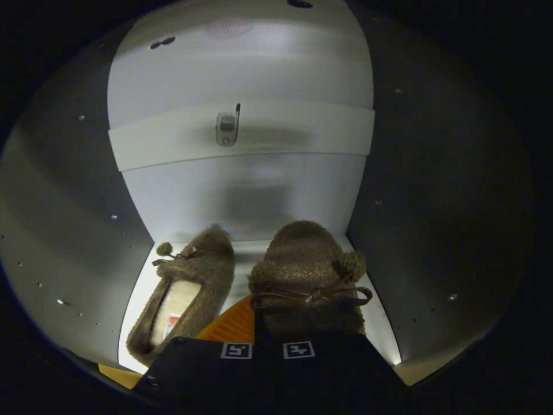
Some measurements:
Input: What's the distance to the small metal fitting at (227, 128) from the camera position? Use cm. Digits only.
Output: 18.7
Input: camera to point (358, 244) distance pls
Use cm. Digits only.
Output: 26.3
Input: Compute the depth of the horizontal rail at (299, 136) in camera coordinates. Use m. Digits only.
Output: 0.202
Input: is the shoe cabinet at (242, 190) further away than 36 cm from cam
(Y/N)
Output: N.
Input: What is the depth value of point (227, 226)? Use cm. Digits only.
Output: 27.9
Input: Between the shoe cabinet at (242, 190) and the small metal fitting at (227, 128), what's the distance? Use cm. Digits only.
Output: 9.3
